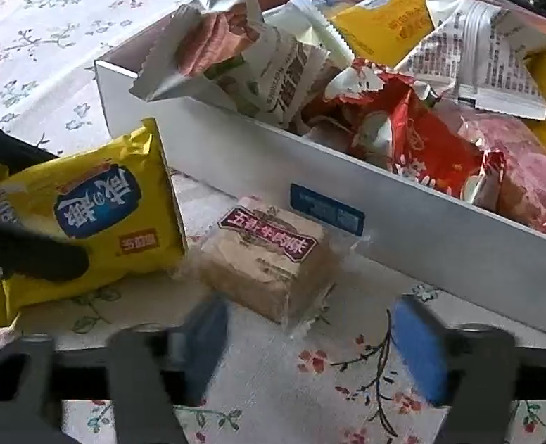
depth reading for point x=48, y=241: 16.5 cm
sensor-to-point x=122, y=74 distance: 21.5 cm
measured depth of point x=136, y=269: 19.5 cm
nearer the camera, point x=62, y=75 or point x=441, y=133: point x=441, y=133
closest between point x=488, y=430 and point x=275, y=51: point x=488, y=430
